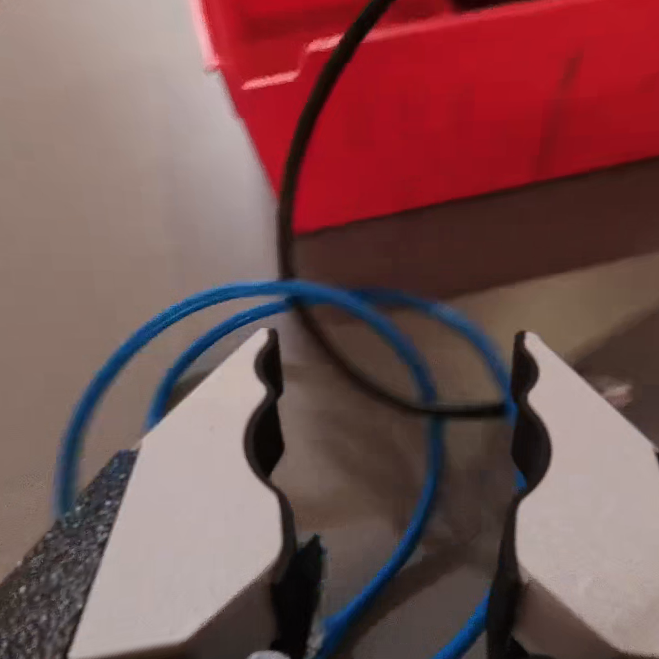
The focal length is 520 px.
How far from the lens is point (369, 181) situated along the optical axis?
0.258 m

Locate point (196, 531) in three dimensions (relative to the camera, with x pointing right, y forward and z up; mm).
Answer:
(-18, 76, -30)

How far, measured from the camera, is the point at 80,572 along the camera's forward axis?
71 millimetres

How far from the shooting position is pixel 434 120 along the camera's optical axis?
0.230m

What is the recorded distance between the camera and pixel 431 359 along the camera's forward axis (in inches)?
9.50

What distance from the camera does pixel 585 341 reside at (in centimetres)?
23.4

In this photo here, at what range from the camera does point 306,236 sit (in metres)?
0.287

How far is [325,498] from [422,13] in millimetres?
328

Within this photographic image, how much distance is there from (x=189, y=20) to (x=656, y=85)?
0.303 meters

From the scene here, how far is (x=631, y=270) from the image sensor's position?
250 millimetres

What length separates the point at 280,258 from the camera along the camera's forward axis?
256 mm

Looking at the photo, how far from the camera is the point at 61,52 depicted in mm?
388

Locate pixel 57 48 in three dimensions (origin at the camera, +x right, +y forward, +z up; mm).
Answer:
(-171, 391, 179)

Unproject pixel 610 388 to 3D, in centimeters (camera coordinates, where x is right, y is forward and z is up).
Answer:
(13.0, 22.0, -2.7)
